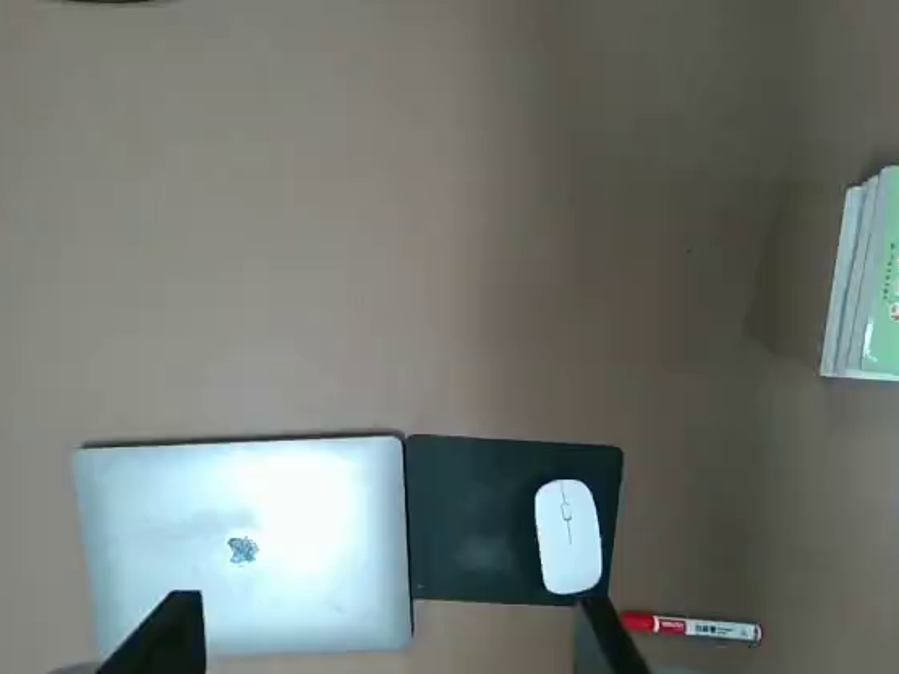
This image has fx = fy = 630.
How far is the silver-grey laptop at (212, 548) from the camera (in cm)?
59.8
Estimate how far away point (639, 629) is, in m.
0.615
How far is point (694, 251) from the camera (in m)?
0.570
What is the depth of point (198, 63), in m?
0.537
